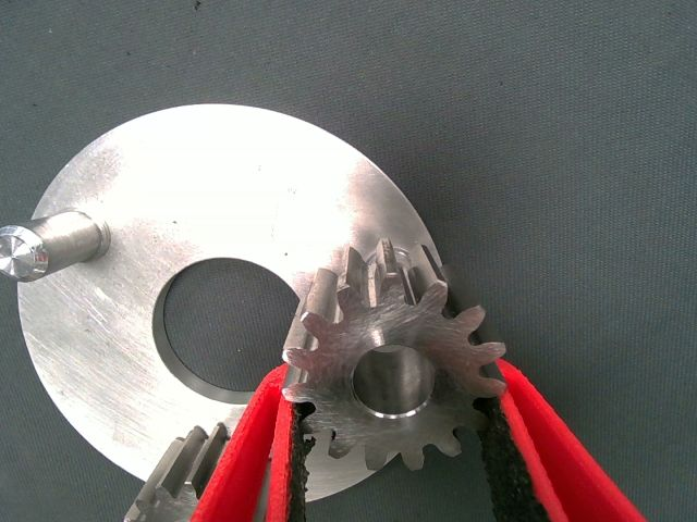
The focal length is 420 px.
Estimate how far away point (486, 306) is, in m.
0.133
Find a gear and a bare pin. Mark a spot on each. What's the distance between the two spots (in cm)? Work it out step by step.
Gear: pixel (398, 375), depth ≈ 8.1 cm
Bare pin: pixel (49, 243), depth ≈ 10.3 cm
Gap across the image ≈ 8.8 cm
Depth gap = 10.3 - 8.1 = 2.2 cm
Straight-line distance = sqrt(gap across the image^2 + depth gap^2) = sqrt(8.8^2 + 2.2^2) = 9.1 cm
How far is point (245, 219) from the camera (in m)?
0.122
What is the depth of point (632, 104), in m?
0.117
